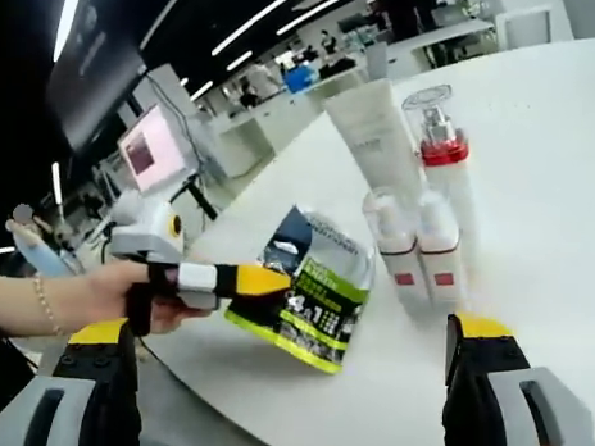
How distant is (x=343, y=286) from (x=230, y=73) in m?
5.08

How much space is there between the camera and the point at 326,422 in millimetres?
182

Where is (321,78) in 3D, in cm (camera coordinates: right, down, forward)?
(25.2, -146.7, 249.4)

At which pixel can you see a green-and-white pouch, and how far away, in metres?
(318, 278), 0.262 metres

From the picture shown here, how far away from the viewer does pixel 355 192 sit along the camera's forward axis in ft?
1.49

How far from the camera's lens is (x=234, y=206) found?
0.73 m

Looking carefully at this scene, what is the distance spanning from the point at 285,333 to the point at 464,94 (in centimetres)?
67.5

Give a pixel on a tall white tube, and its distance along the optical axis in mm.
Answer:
(375, 145), 205 mm

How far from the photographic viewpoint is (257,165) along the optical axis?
3.72 metres

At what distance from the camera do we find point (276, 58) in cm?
411.1

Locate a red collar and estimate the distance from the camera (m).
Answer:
(443, 158), 0.171 m

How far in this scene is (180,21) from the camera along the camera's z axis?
2829mm

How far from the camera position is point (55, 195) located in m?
2.57

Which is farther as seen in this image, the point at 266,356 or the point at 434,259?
the point at 266,356

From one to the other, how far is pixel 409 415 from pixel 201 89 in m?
5.45

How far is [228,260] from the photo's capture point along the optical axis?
1.639 feet

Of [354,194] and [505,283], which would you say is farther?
[354,194]

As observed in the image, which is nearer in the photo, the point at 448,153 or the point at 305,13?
the point at 448,153

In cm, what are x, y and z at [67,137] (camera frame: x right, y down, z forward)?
(-90.1, -31.5, 74.1)

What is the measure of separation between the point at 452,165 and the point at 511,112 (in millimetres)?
394
